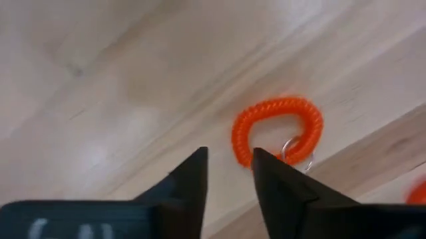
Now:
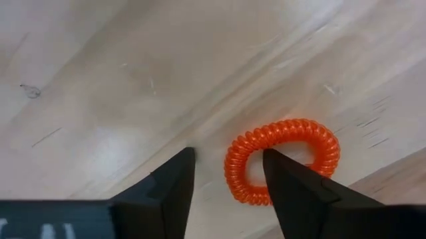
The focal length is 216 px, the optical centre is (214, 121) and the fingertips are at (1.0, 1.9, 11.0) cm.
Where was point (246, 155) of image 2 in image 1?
[249, 125]
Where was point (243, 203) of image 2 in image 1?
[246, 167]
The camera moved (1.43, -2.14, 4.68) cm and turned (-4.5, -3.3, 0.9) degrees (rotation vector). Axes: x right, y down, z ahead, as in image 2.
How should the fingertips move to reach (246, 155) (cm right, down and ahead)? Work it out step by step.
Same point in image 1: (249, 125)
Lens distortion: small
Without the rotation = (249, 125) rotated by (4.5, 3.3, -0.9) degrees = (262, 107)
Disparity in y = 107 - 155 = -48 px
Pixels from centre = 107 - 121 = -14 px
Depth = (focal length * move down - pixels from centre * move ahead) / disparity = (216 * (-2.14) - (-14) * 4.68) / (-48) = (-462.24 - (-65.52)) / (-48) = -396.72 / (-48) = 8.3 cm
Right of the camera = (x - centre x) * depth / focal length = (246 - 214) * 8.3 / 216 = 1.2 cm
Down from the camera = (y - centre y) * depth / focal length = (155 - 121) * 8.3 / 216 = 1.3 cm
Offset = (right, down, depth) - fingertips = (1.2, 1.3, 8.3) - (1.0, 1.9, 11.0) = (0.2, -0.6, -2.7) cm
Between the fingers? maybe
